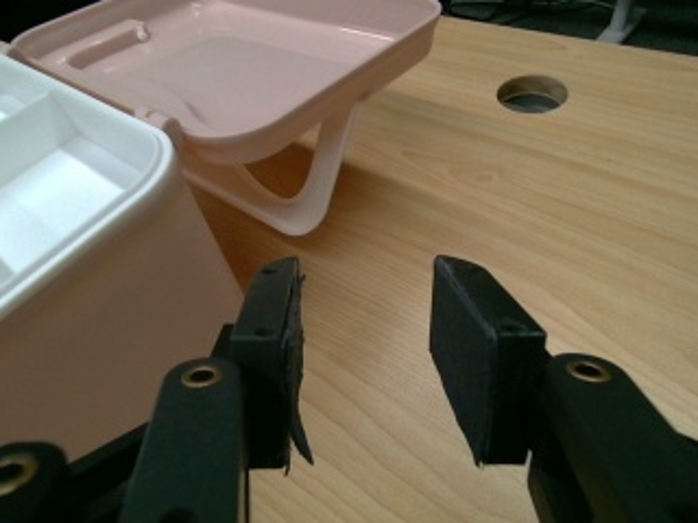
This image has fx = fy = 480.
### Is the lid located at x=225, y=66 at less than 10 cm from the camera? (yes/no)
No.

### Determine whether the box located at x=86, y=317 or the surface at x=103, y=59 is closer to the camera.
The nearer one is the box located at x=86, y=317.

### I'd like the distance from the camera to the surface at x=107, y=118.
Roughly 18.4 cm from the viewpoint.

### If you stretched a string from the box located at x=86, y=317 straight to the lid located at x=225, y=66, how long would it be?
Roughly 18.8 cm in a straight line.

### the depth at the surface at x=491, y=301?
The camera is 8.2 cm from the surface at x=491, y=301.

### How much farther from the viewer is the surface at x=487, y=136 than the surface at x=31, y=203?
Estimated 14.0 cm.

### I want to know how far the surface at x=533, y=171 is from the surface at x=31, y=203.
Approximately 28.3 cm.

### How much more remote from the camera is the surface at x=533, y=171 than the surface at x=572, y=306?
6.5 cm more distance.

